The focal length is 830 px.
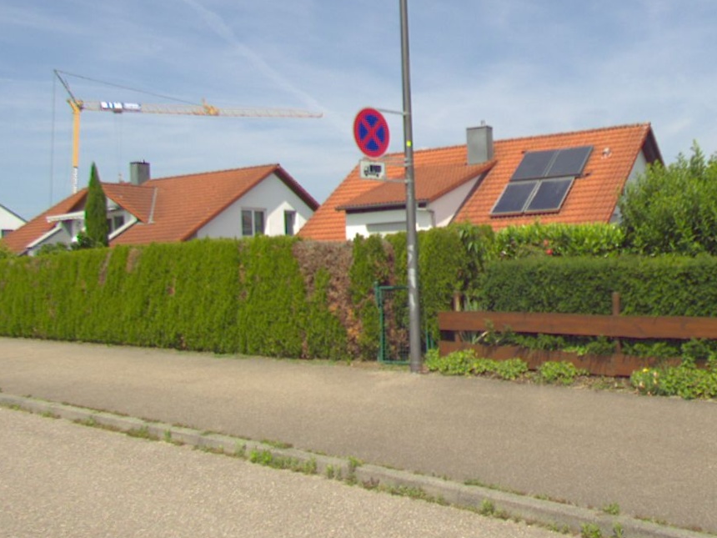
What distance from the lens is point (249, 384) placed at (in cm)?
1028

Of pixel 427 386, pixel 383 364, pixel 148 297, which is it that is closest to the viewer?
pixel 427 386

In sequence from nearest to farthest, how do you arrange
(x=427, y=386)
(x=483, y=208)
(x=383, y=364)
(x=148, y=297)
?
(x=427, y=386), (x=383, y=364), (x=148, y=297), (x=483, y=208)

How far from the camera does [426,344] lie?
483 inches

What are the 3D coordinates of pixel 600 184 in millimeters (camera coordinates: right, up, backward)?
(7650, 2596, -25506)

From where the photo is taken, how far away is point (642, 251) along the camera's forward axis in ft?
33.3

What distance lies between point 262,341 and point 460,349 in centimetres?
392

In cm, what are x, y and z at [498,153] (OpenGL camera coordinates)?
(519, 413, -3024)

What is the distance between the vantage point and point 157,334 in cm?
1486

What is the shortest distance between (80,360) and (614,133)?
20.2 meters

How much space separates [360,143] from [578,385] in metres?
3.65

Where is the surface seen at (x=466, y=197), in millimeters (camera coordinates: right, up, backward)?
(3685, 2373, -27941)

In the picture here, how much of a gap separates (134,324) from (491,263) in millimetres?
7562

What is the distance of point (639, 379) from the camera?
26.1 ft

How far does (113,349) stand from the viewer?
16.2 m

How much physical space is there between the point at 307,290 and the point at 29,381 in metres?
3.88

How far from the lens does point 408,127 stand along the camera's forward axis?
1007 centimetres

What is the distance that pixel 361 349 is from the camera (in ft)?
37.4

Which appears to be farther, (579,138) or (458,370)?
(579,138)

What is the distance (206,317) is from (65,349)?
4435 millimetres

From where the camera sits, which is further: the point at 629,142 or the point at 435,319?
the point at 629,142

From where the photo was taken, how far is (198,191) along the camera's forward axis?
128 ft

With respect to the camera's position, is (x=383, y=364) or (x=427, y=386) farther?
(x=383, y=364)
